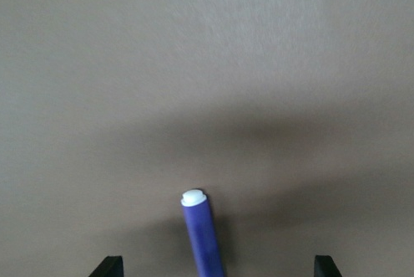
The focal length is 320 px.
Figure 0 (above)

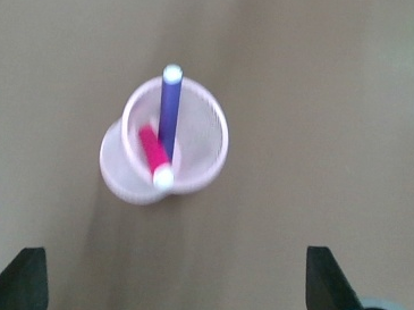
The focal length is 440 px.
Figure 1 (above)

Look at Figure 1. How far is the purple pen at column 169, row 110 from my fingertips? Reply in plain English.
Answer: Straight-line range from the fingertips to the purple pen at column 169, row 110: 18.1 cm.
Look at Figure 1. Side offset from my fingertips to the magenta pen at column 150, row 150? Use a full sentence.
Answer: For the fingers to line up with the magenta pen at column 150, row 150, the hand should shift 3.4 cm to the left.
